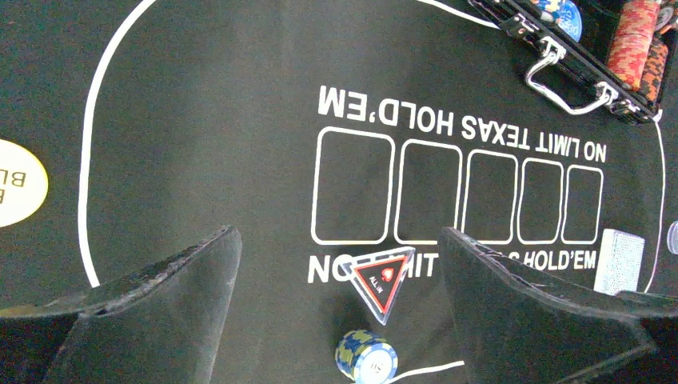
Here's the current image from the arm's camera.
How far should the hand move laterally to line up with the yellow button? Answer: Left 18.2cm
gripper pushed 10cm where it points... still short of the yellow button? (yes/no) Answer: No
